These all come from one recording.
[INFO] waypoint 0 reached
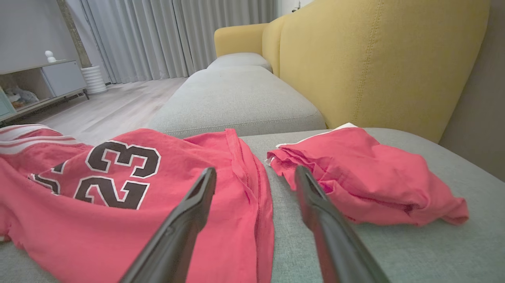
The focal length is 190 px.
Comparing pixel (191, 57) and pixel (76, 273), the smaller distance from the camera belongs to pixel (76, 273).
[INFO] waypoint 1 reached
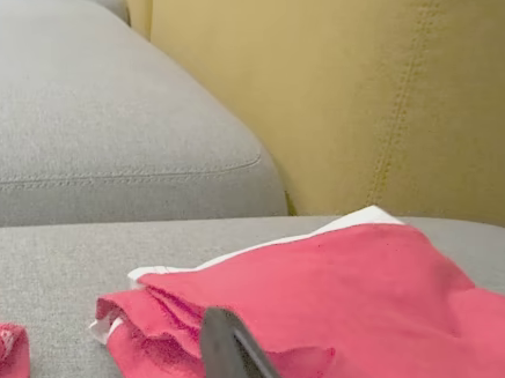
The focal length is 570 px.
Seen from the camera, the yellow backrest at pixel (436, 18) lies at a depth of 49.1 centimetres.
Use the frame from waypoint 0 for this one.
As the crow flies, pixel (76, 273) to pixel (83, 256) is 1.4 centimetres.
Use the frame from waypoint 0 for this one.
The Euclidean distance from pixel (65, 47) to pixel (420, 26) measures 380.2 centimetres.
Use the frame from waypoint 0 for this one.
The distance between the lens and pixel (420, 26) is 38.4 centimetres.
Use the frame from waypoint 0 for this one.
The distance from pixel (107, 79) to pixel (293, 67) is 371.5 centimetres.
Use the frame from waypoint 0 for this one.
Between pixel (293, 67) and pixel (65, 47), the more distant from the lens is pixel (65, 47).
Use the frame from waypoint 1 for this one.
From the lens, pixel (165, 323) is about 19.0 centimetres away.
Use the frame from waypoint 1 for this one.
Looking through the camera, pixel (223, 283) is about 21.5 centimetres away.
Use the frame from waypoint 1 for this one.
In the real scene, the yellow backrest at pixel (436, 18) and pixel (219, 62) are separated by 44.6 centimetres, point to point.
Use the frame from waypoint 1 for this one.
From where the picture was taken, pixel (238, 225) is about 38.0 centimetres away.
